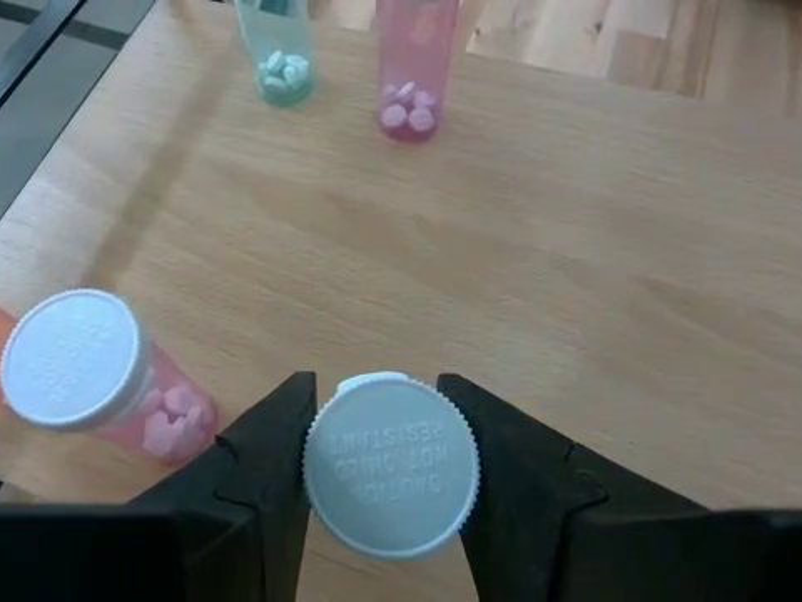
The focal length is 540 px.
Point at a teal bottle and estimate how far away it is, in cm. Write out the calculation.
Position in the image: (284, 52)
Edges: (250, 54), (311, 48)
Apparent size = √((311 - 250)² + (54 - 48)²) = 61 px
Actual size ≈ 2.2 cm
Distance from the camera = focal length · actual size / apparent size = 540 · 2.2 / 61 = 19.5 cm
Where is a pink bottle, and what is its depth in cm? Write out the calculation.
Position in the image: (416, 76)
Edges: (378, 71), (448, 71)
Apparent size = 448 - 378 = 70 px
Actual size ≈ 2.2 cm
Distance from the camera = focal length · actual size / apparent size = 540 · 2.2 / 70 = 17.0 cm
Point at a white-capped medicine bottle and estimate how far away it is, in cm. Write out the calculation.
Position in the image: (391, 469)
Edges: (351, 548), (432, 386)
Apparent size = √((432 - 351)² + (548 - 386)²) = 181 px
Actual size ≈ 2.6 cm
Distance from the camera = focal length · actual size / apparent size = 540 · 2.6 / 181 = 7.8 cm
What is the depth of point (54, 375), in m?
0.097
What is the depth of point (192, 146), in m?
0.194
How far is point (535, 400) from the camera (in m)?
0.147
